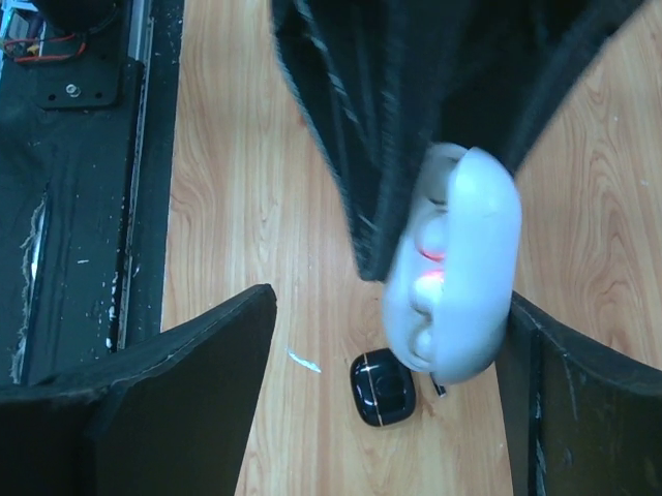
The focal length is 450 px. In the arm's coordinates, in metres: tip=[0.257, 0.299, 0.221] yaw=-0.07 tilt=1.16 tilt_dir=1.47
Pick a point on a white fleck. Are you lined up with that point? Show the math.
White fleck: pixel (308, 364)
Going straight down, the gripper lands at: (376, 299)
Gap right in the picture ≈ -0.047 m
Gap up in the picture ≈ -0.016 m
Picture right, in the arm's axes = (cos(yaw), sin(yaw)) = (cos(-0.07), sin(-0.07)) = (0.998, -0.070)
Picture up, in the arm's axes = (-sin(yaw), cos(yaw)) = (0.070, 0.998)
Move = gap right × picture right + gap up × picture up = -0.047 × (0.998, -0.070) + (-0.016) × (0.070, 0.998) = (-0.048, -0.013) m
New position = tip + move = (0.257, 0.299) + (-0.048, -0.013) = (0.209, 0.286) m
Distance to move = √((-0.048)² + (-0.013)²) = 0.050 m
Lined up (within 0.02 m)? 0.050 ≥ 0.02, so no
